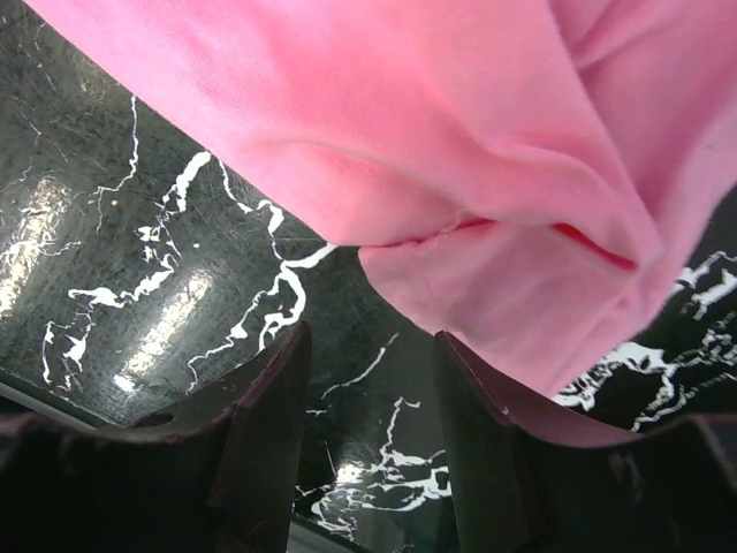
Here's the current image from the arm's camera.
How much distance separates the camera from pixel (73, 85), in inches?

It's roughly 5.5 in from the lens.

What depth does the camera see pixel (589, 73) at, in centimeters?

Its depth is about 11.9 cm.

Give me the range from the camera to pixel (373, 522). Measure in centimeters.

27.4 cm.

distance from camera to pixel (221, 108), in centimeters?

Depth: 12.0 cm.

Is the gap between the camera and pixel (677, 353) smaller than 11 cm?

No

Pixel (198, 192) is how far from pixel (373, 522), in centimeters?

Somewhere around 22.1 cm.

